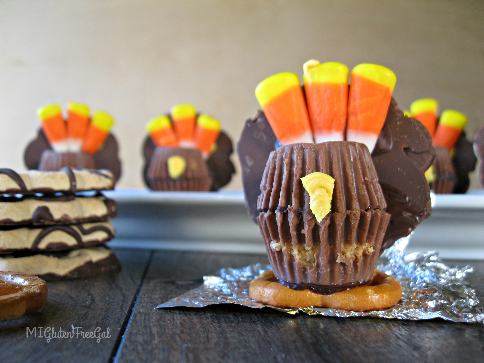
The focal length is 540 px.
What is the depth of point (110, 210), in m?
0.170
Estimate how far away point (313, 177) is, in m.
0.120
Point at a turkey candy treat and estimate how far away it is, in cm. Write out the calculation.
Location: (320, 180)
Edges: (316, 298), (320, 64)
Apparent size = √((320 − 316)² + (298 − 64)²) = 234 px
Real size ≈ 5.4 cm
Distance = focal length × real size ÷ apparent size = 540 × 5.4 ÷ 234 = 12.5 cm
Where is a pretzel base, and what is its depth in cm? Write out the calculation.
Location: (340, 300)
Edges: (249, 291), (401, 295)
Apparent size = √((401 − 249)² + (295 − 291)²) = 152 px
Real size ≈ 3.5 cm
Distance = focal length × real size ÷ apparent size = 540 × 3.5 ÷ 152 = 12.4 cm
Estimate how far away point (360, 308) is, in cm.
12.2
